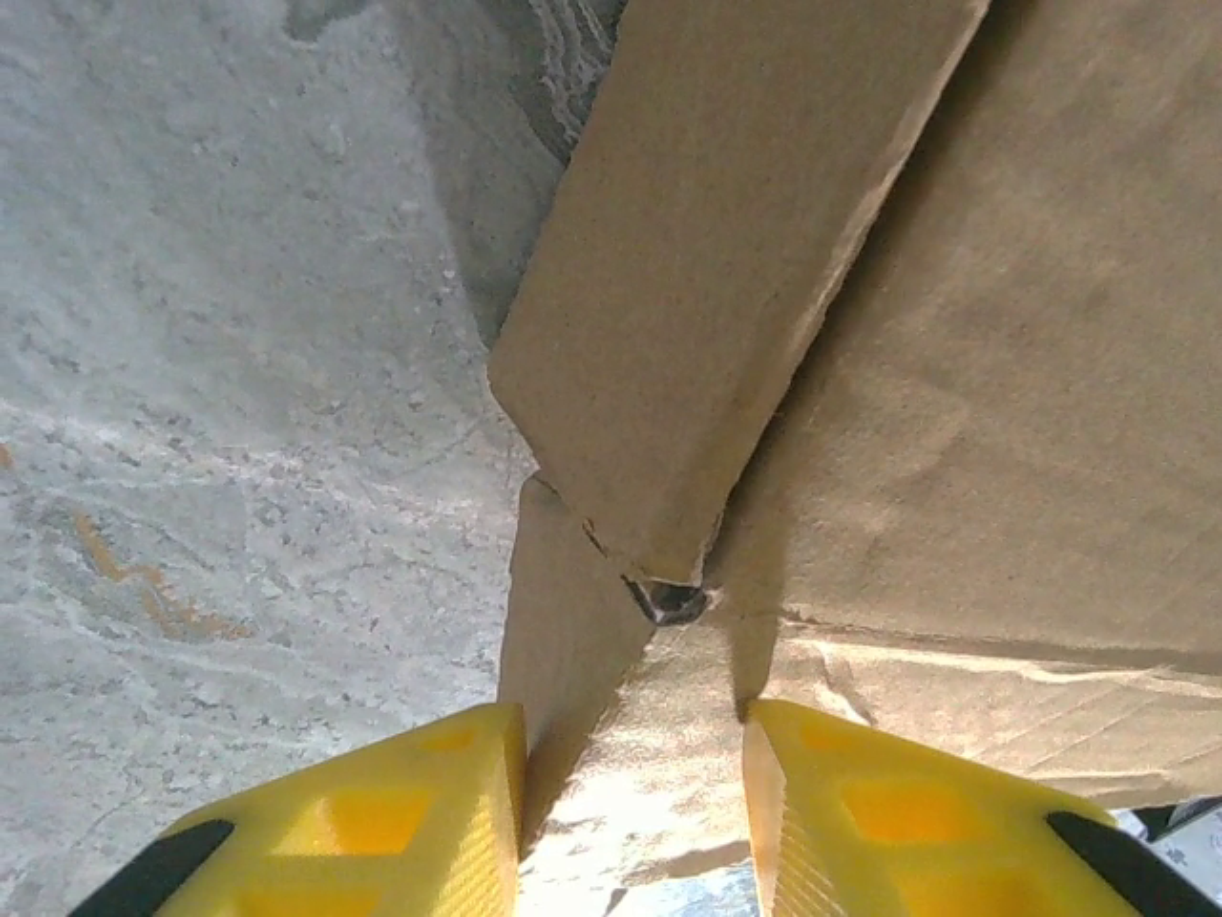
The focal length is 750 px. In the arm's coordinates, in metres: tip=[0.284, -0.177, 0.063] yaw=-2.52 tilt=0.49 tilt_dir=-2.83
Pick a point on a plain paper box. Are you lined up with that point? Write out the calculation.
Plain paper box: at (957, 549)
Spot straight below the gripper: (630, 741)
Gap right in the picture ≈ 0.044 m
Gap up in the picture ≈ 0.018 m
Picture right, in the arm's axes = (cos(yaw), sin(yaw)) = (cos(-2.52), sin(-2.52)) = (-0.813, -0.582)
Picture up, in the arm's axes = (-sin(yaw), cos(yaw)) = (0.582, -0.813)
Move = gap right × picture right + gap up × picture up = 0.044 × (-0.813, -0.582) + 0.018 × (0.582, -0.813) = (-0.025, -0.040) m
New position = tip + move = (0.284, -0.177) + (-0.025, -0.040) = (0.259, -0.217) m
Distance to move = √((-0.025)² + (-0.040)²) = 0.047 m
Lined up (within 0.02 m)? 0.047 ≥ 0.02, so no
